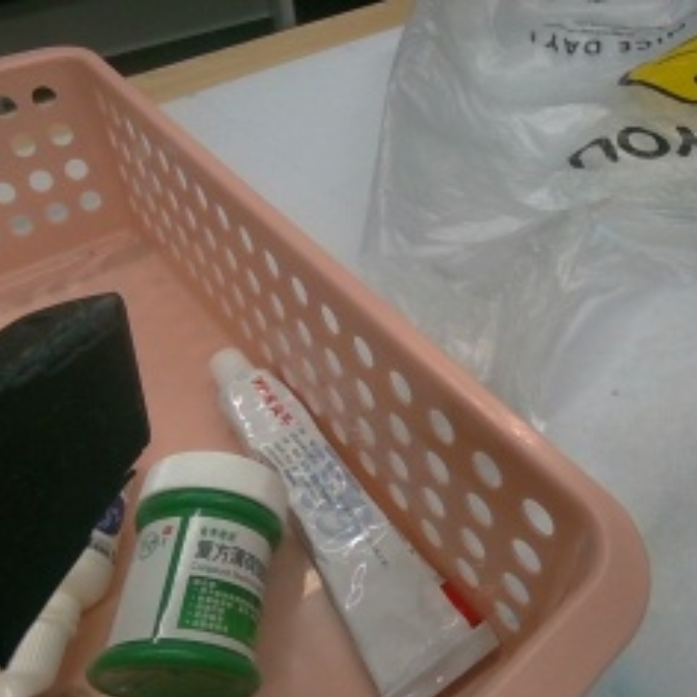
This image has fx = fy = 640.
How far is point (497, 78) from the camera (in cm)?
38.4
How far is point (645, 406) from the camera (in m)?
0.232
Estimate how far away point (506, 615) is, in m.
0.163
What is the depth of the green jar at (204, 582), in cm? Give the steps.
Physical size: about 3.4 cm
Edges: (128, 571), (265, 591)
Size in pixels = sqrt((265 - 128)^2 + (591 - 571)^2) = 138 px
Distance = focal length * physical size / size in pixels = 640 * 3.4 / 138 = 15.8 cm
